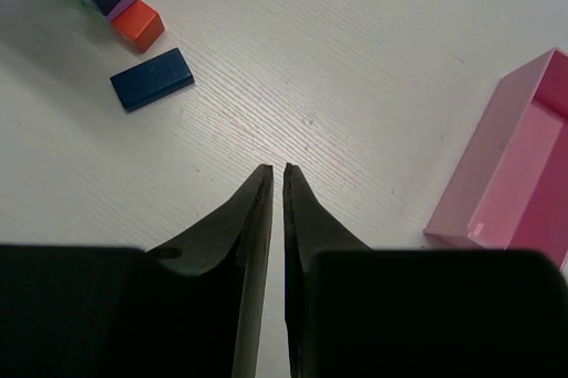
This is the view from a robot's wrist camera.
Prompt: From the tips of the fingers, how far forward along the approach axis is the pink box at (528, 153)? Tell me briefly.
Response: Roughly 14.7 cm ahead of the tips.

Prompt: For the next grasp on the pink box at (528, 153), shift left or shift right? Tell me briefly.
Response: Should be right.

